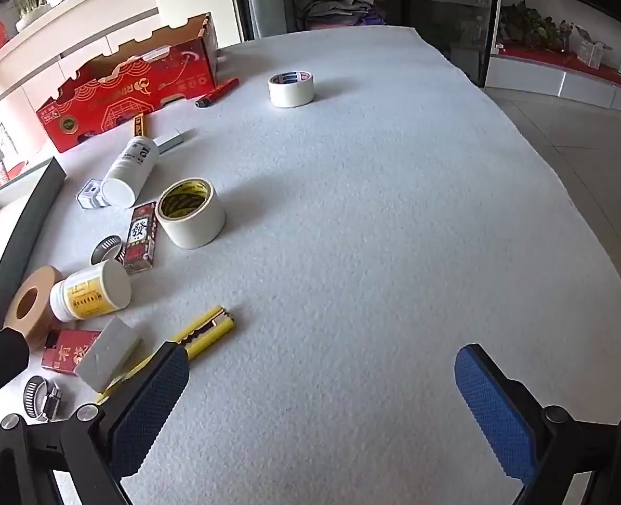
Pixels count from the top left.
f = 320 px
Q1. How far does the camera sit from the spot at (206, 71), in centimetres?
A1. 37.9 cm

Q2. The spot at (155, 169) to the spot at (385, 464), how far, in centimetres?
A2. 32.8 cm

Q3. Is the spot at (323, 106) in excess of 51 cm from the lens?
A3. no

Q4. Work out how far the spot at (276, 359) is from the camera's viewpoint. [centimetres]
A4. 17.4 cm

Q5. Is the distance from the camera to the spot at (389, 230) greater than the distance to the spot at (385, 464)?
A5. yes

